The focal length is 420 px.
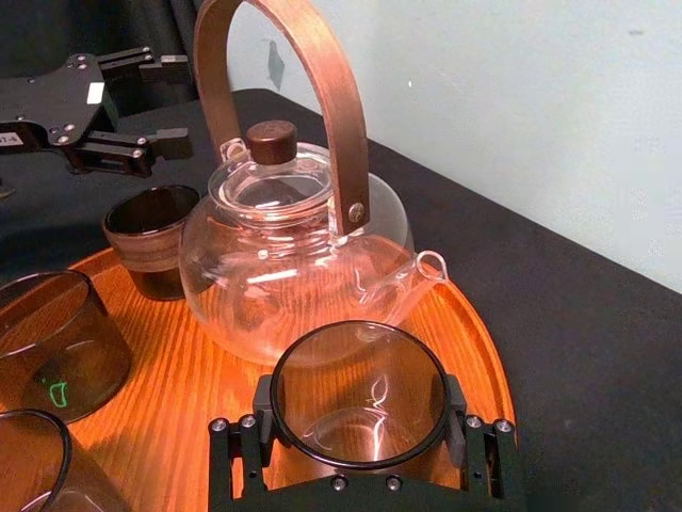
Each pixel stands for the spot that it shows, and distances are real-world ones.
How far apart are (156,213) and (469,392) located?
26.3cm

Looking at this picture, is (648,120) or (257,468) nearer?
(257,468)

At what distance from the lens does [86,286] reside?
24.8 cm

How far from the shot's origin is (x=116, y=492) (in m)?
0.19

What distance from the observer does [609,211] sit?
317 millimetres

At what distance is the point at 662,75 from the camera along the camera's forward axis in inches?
10.12

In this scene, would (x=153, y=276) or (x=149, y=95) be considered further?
(x=149, y=95)

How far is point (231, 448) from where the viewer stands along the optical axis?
149 mm

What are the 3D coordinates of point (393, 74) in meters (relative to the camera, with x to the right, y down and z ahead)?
(0.056, -0.210, 0.466)

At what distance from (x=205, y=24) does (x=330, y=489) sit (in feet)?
0.72

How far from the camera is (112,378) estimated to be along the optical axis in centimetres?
24.8

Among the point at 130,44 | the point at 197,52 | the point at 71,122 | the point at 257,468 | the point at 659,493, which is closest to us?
the point at 257,468

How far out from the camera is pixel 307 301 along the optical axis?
219 mm

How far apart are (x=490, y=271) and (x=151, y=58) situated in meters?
0.30

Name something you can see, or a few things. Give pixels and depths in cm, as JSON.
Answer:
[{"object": "tray", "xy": [171, 416], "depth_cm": 23.6}]

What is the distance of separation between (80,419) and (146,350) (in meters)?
0.05

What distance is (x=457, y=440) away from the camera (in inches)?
5.92

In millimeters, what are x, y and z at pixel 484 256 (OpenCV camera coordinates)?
(112, -5, 334)
